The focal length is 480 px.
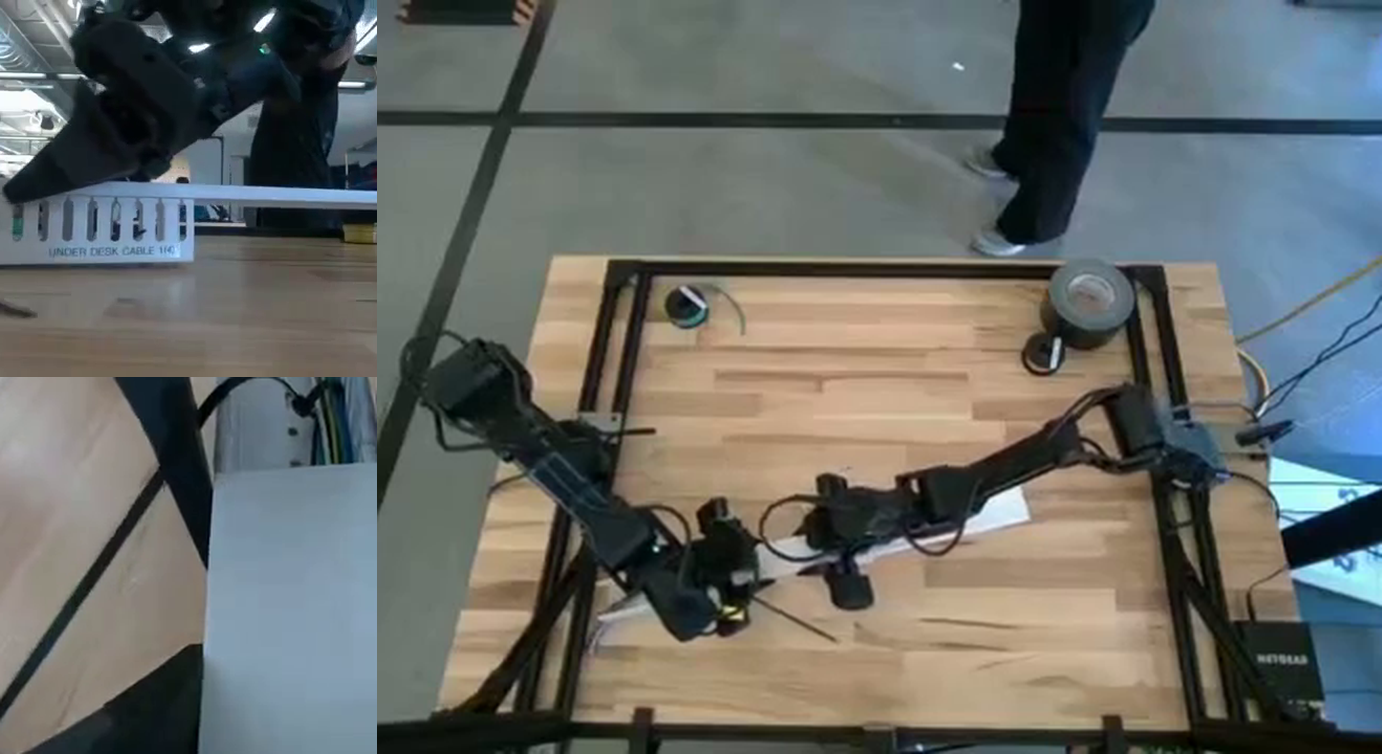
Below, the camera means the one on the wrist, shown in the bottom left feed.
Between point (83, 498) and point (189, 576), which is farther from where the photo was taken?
point (83, 498)

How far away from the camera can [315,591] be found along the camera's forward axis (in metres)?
0.101

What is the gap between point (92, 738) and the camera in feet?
0.222

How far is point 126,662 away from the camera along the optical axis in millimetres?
168

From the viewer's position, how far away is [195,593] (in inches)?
7.06

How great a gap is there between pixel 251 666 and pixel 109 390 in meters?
0.218

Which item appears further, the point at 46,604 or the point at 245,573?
the point at 46,604

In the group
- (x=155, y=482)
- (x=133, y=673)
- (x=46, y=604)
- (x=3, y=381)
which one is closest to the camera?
(x=133, y=673)

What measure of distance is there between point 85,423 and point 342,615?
0.652ft

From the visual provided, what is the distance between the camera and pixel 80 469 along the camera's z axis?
9.33 inches

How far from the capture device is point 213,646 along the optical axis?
0.098m

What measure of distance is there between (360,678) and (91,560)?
0.135 meters

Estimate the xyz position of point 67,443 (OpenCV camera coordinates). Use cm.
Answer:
(-5.7, -5.9, 25.2)

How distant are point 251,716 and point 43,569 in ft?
0.447

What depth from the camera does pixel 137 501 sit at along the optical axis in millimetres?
216

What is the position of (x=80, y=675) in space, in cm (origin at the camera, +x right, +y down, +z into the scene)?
(-3.5, 3.7, 16.9)

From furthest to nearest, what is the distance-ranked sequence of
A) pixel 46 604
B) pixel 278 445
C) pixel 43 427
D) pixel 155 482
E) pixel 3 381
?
pixel 3 381 > pixel 43 427 > pixel 155 482 > pixel 46 604 > pixel 278 445

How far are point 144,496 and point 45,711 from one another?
0.097 m

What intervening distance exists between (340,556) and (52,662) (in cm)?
11.1

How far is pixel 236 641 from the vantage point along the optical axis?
9.8cm

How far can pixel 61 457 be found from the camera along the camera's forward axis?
0.245m

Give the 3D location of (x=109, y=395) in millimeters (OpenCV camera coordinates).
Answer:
(-40, -89, 270)

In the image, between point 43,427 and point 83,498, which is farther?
point 43,427
